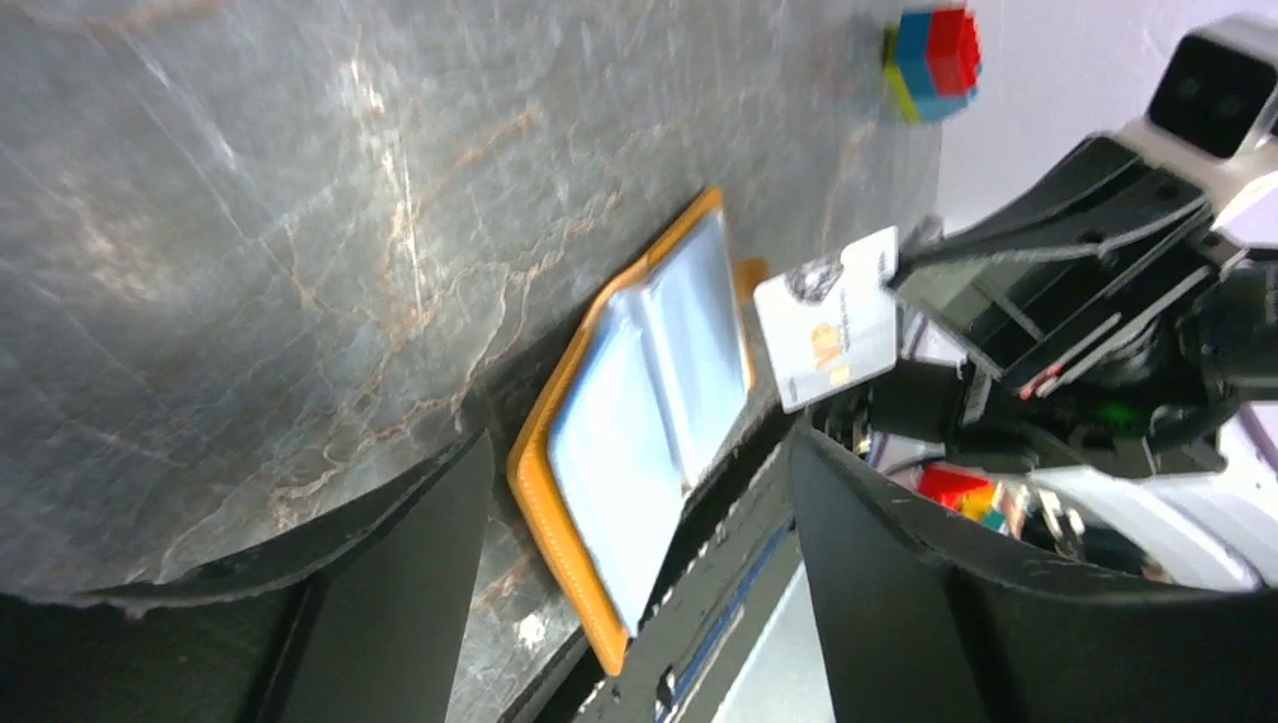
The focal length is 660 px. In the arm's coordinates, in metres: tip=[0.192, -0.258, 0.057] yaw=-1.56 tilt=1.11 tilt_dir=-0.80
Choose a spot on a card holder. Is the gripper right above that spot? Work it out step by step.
Card holder: at (641, 402)
Spot straight below the gripper: (536, 420)
Gap right in the image ≈ 0.063 m
Gap up in the image ≈ -0.012 m (as if seen from straight overhead; perspective puts the point's pixel above the landing spot)
Image right, in the arm's axes = (cos(yaw), sin(yaw)) = (cos(-1.56), sin(-1.56)) = (0.011, -1.000)
Image up, in the arm's axes = (-sin(yaw), cos(yaw)) = (1.000, 0.011)
Move = gap right · image right + gap up · image up = 0.063 · (0.011, -1.000) + (-0.012) · (1.000, 0.011) = (-0.011, -0.063) m
Goal = tip + move = (0.192, -0.258) + (-0.011, -0.063) = (0.181, -0.321) m
Length of the move = √((-0.011)² + (-0.063)²) = 0.064 m
Lined up (within 0.02 m)? 0.064 ≥ 0.02, so no
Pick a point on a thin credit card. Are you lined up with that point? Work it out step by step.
Thin credit card: at (823, 305)
Spot straight below the gripper: (536, 420)
Gap right in the image ≈ 0.123 m
Gap up in the image ≈ 0.019 m
Image right, in the arm's axes = (cos(yaw), sin(yaw)) = (cos(-1.56), sin(-1.56)) = (0.011, -1.000)
Image up, in the arm's axes = (-sin(yaw), cos(yaw)) = (1.000, 0.011)
Move = gap right · image right + gap up · image up = 0.123 · (0.011, -1.000) + 0.019 · (1.000, 0.011) = (0.020, -0.123) m
Goal = tip + move = (0.192, -0.258) + (0.020, -0.123) = (0.212, -0.381) m
Length of the move = √(0.020² + (-0.123)²) = 0.125 m
Lined up (within 0.02 m)? 0.125 ≥ 0.02, so no
